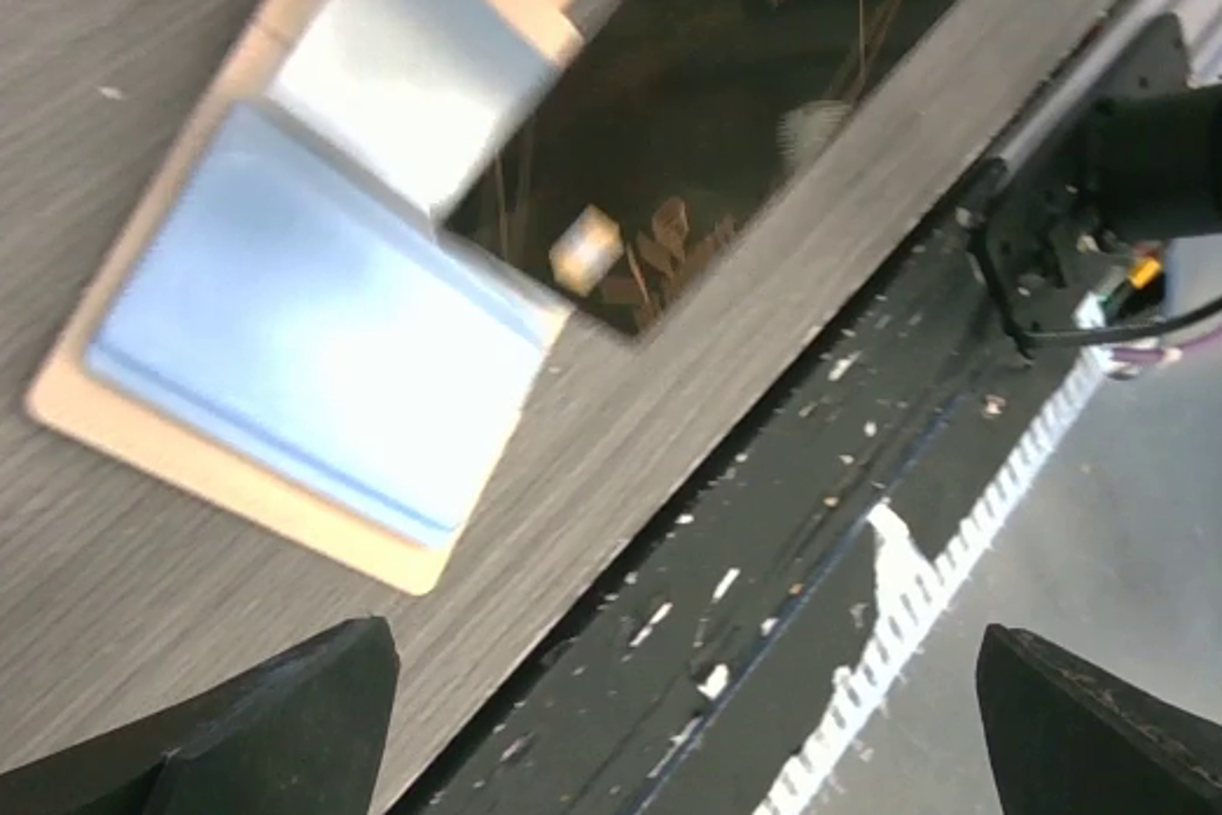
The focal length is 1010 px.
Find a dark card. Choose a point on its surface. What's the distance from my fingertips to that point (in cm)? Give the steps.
Where the fingertips would meet: pixel (679, 639), depth ≈ 14.9 cm
Dark card: pixel (753, 38), depth ≈ 15.6 cm
Ahead = object depth - fingertip depth = 15.6 - 14.9 = 0.7 cm
Right of the fingertips ≈ 1.1 cm
Down from the fingertips ≈ -9.2 cm
Distance = √(ahead² + right² + down²) = √(0.7² + 1.1² + (-9.2)²) = 9.3 cm
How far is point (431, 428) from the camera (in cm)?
26.0
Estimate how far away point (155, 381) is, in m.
0.218
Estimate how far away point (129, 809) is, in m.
0.080
